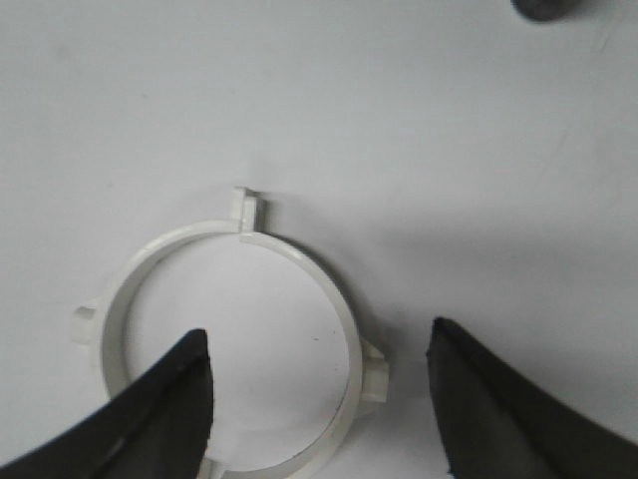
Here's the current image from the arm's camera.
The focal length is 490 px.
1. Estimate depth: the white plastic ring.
238 millimeters
